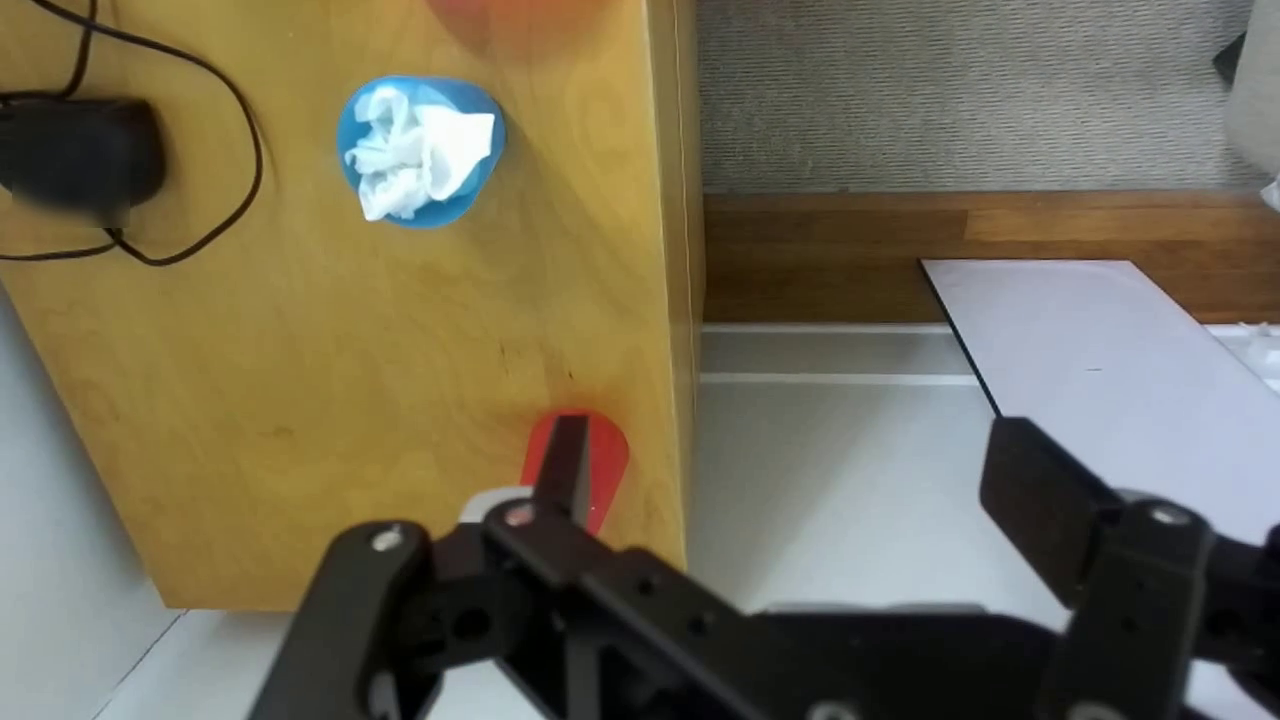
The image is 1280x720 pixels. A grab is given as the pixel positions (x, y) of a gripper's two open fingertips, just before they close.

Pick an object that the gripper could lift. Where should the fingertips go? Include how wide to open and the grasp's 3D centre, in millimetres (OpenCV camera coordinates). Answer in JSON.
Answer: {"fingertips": [[383, 62], [413, 231]], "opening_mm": 87, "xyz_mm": [-128, -110, 384]}

